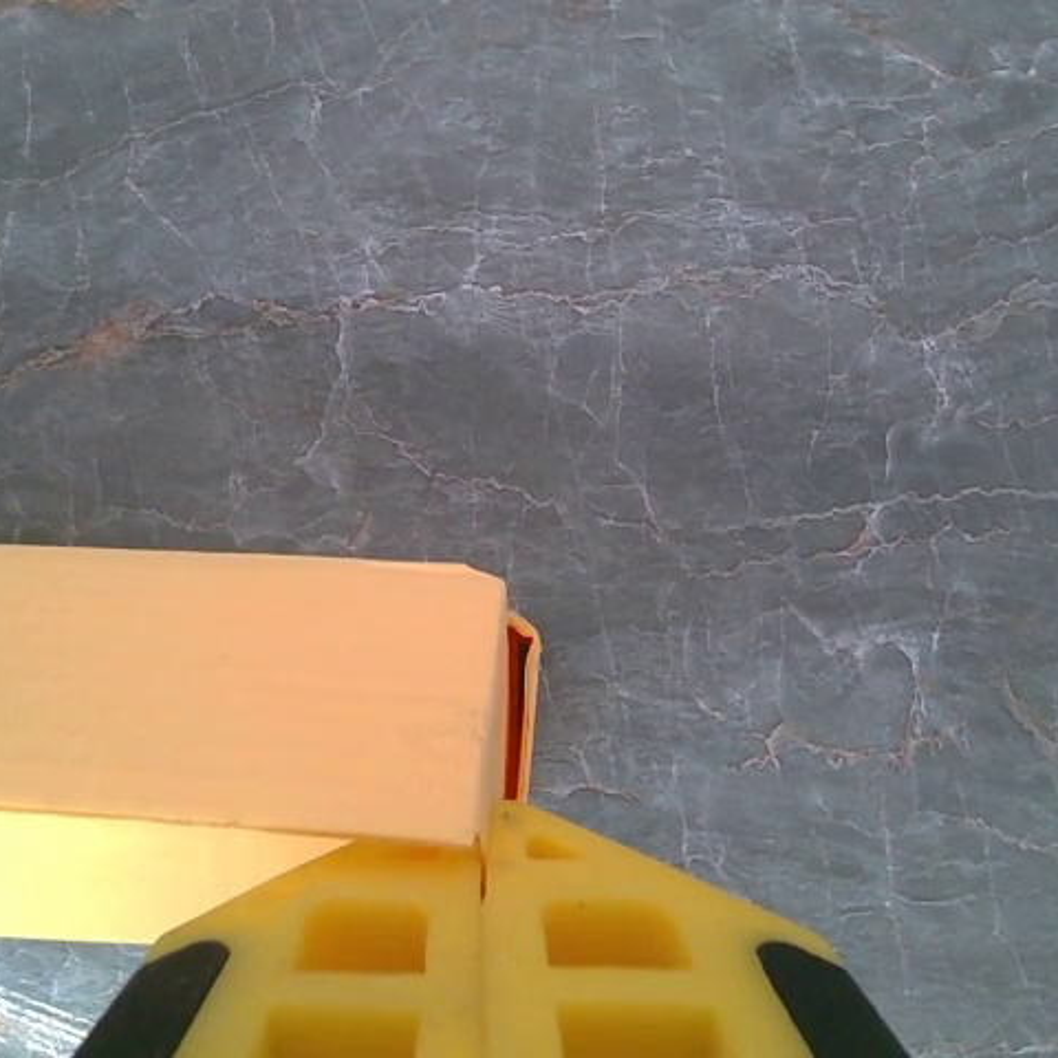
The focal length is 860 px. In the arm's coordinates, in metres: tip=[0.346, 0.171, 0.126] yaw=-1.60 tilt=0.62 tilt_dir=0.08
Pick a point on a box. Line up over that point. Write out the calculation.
Box: pixel (128, 686)
Where the gripper would land: (529, 750)
Gap right in the picture: about -0.040 m
Gap up in the picture: about 0.018 m
Picture right, in the arm's axes = (cos(yaw), sin(yaw)) = (cos(-1.60), sin(-1.60)) = (-0.029, -1.000)
Picture up, in the arm's axes = (-sin(yaw), cos(yaw)) = (1.000, -0.029)
Move = gap right * picture right + gap up * picture up = -0.040 * (-0.029, -1.000) + 0.018 * (1.000, -0.029) = (0.019, 0.039) m
Goal = tip + move = (0.346, 0.171) + (0.019, 0.039) = (0.365, 0.210) m
Length of the move = sqrt(0.019^2 + 0.039^2) = 0.043 m
Lined up before the move (within 0.02 m)? 0.043 >= 0.02, so no
